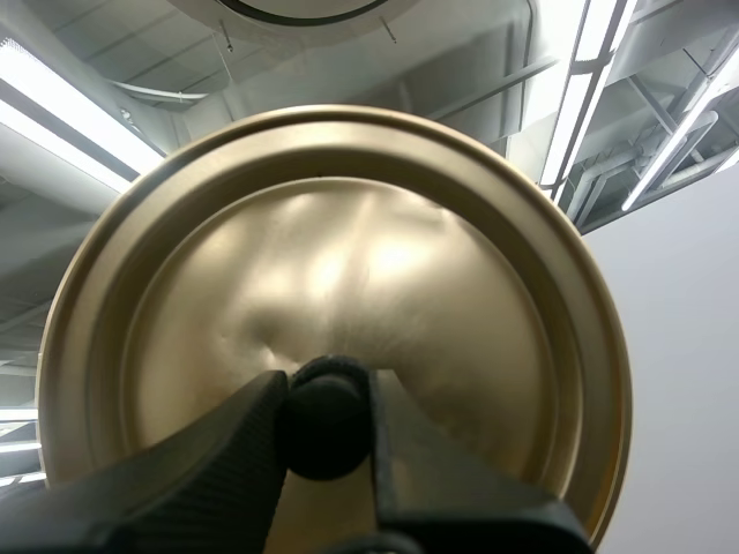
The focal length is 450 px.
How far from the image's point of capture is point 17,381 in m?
3.344

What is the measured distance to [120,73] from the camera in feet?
6.927

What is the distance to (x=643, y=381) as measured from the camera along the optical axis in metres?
0.431

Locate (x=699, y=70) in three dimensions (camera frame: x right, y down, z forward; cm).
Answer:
(211.2, -135.0, 292.3)

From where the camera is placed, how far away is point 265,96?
223.5 centimetres

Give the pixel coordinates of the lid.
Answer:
(346, 231)

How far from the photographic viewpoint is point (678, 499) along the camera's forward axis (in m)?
0.398

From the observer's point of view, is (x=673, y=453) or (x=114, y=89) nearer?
(x=673, y=453)

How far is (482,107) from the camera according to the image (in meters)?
2.524

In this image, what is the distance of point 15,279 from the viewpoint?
248.9cm

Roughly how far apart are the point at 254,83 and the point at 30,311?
6.724ft

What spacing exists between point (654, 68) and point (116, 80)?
3.189m

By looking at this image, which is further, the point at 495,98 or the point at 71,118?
the point at 495,98

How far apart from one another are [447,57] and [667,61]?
1.706 m

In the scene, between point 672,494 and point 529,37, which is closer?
point 672,494

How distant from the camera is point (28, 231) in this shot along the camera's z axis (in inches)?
87.38

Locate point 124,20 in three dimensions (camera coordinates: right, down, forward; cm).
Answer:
(-108.7, -109.9, 190.5)

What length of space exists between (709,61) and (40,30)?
3.540 m
